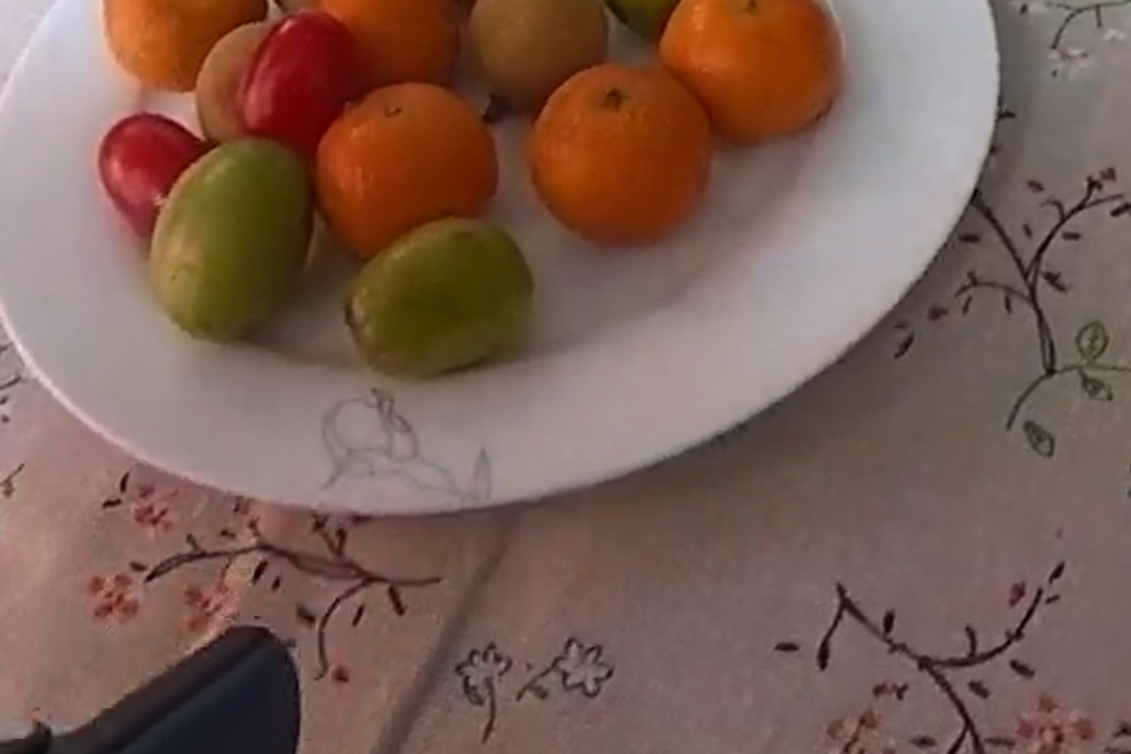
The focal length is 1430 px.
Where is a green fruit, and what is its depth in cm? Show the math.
Pixel: (441, 293)
Endpoints: (349, 326), (531, 274)
Size in pixels = √((531 − 349)² + (326 − 274)²) = 189 px
Physical size ≈ 3.1 cm
Distance = focal length × physical size ÷ size in pixels = 1430 × 3.1 ÷ 189 = 23.5 cm
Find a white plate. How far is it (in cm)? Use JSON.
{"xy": [858, 213], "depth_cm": 24.6}
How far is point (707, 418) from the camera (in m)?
0.22
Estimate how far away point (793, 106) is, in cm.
25.5
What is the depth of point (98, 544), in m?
0.22
